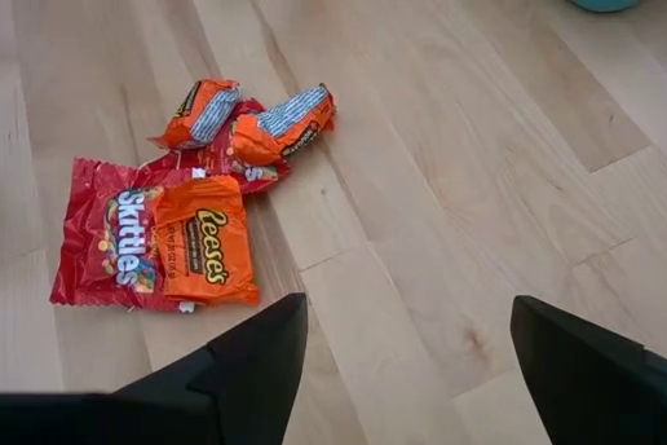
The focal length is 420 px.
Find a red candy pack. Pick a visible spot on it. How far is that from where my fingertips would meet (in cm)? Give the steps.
Where the fingertips would meet: pixel (415, 306), depth: about 10.9 cm
Red candy pack: pixel (110, 272), depth: about 22.5 cm
Ahead = object depth - fingertip depth = 22.5 - 10.9 = 11.6 cm
Right of the fingertips: about -15.5 cm
Down from the fingertips: about 0.2 cm
Total distance = sqrt(ahead^2 + right^2 + down^2) = sqrt(11.6^2 + (-15.5)^2 + 0.2^2) = 19.4 cm
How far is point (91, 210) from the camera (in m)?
0.231
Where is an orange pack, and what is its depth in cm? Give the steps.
Position in the image: (199, 232)
Edges: (192, 181), (212, 303)
Apparent span = sqrt((212 - 192)^2 + (303 - 181)^2) = 124 px
True span: about 6.9 cm
Distance = focal length * true span / apparent span = 420 * 6.9 / 124 = 23.4 cm
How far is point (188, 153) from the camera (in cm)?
26.5
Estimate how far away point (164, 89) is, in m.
0.292
